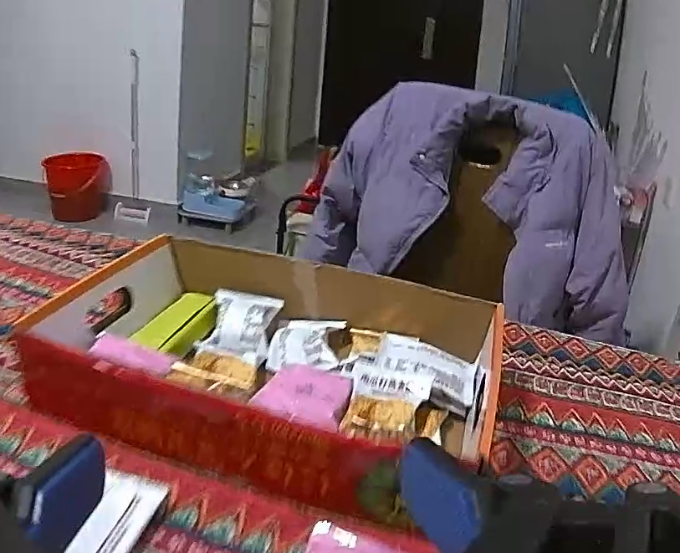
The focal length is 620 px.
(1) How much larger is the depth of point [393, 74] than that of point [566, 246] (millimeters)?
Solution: 3492 mm.
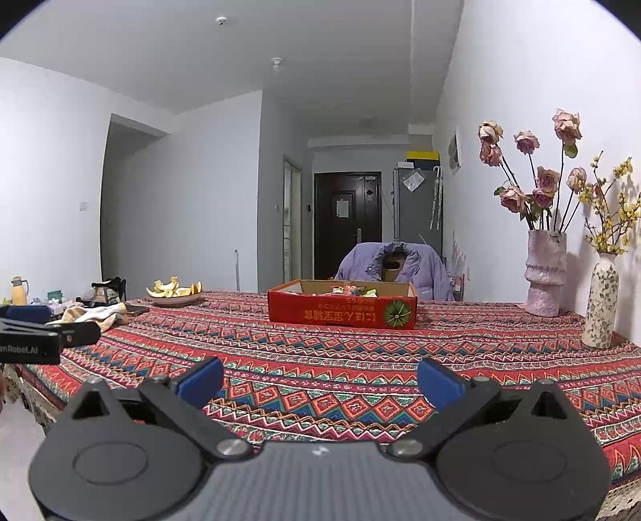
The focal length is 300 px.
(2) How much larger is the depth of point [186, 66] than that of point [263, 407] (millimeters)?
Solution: 1796 mm.
